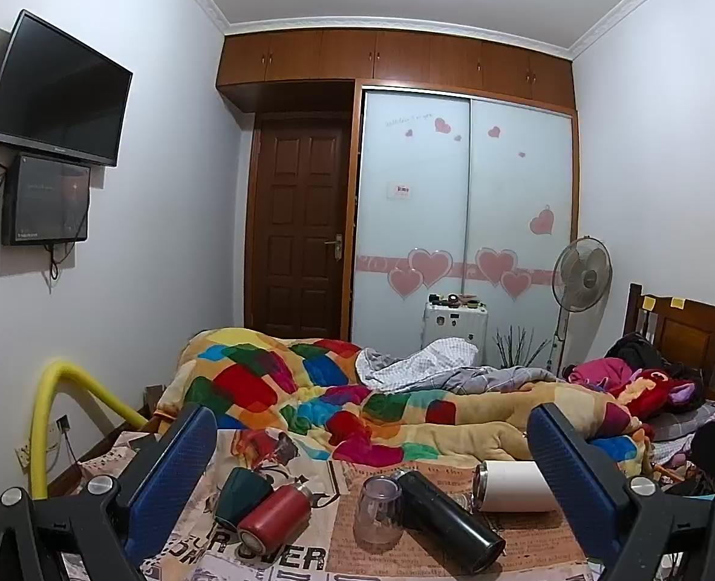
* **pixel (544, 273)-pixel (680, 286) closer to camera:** Pixel (680, 286).
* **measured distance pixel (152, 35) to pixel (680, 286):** 2.84 m.
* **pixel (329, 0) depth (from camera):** 1.89 m.
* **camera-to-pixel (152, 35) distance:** 1.37 m.
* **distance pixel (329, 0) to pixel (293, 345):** 2.16 m.
